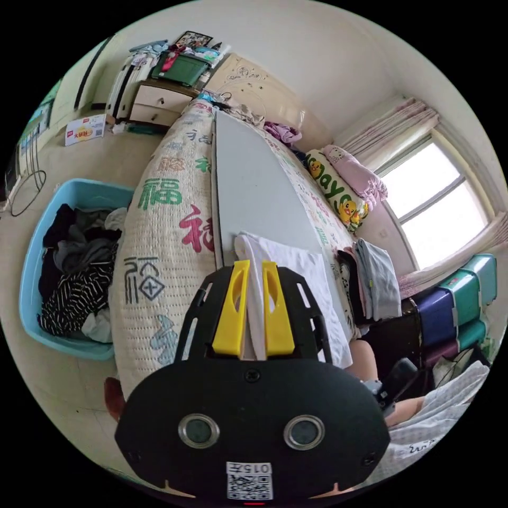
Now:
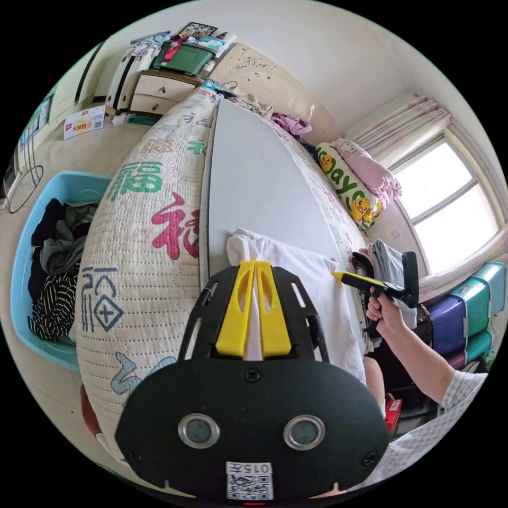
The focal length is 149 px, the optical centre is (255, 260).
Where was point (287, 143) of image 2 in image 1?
[278, 152]
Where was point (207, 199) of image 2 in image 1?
[217, 209]
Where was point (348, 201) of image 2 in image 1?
[336, 204]
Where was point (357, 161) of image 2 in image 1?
[345, 166]
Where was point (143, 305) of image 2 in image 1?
[179, 281]
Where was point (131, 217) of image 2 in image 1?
[164, 222]
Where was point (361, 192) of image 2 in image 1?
[348, 196]
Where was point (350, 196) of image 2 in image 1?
[338, 200]
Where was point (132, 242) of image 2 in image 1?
[167, 240]
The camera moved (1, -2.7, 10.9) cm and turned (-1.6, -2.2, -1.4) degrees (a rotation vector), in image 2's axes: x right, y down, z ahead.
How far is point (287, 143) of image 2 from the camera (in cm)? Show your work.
Same point in image 1: (278, 152)
Lens distortion: too large to triangulate
Depth by eye ≈ 112.1 cm
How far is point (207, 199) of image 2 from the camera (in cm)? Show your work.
Same point in image 1: (217, 209)
Lens distortion: small
With the camera's turn undone = (217, 209) rotated by (1.6, 2.2, 1.4) degrees = (224, 204)
Parallax in x = 224 - 207 = 17 px
Pixels from centre = 224 - 255 = -31 px
Depth = (focal length · move right - pixels from centre · move ahead) / parallax = (149 · 1 - (-31) · 10.9) / 17 = (149 - (-337.9)) / 17 = 486.9 / 17 = 28.6 cm
